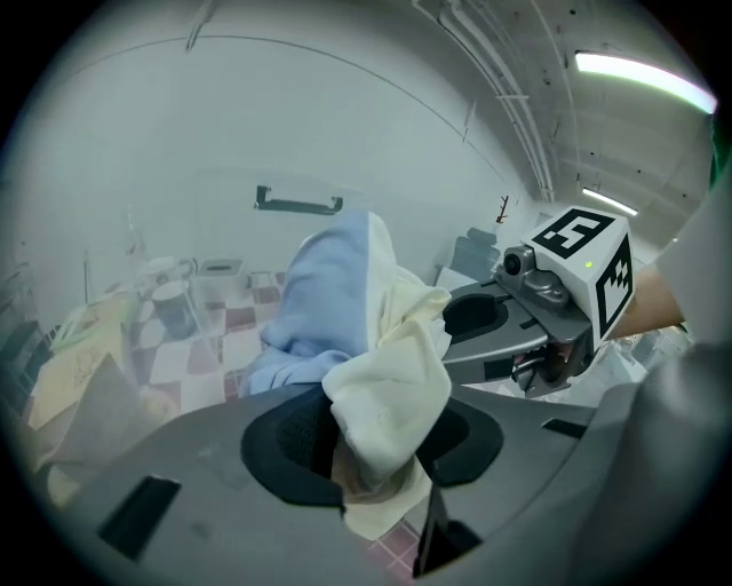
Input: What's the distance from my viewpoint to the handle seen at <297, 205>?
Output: 31.1 centimetres
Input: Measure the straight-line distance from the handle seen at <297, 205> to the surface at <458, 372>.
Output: 36.9 centimetres
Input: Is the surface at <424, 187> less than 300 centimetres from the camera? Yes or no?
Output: yes
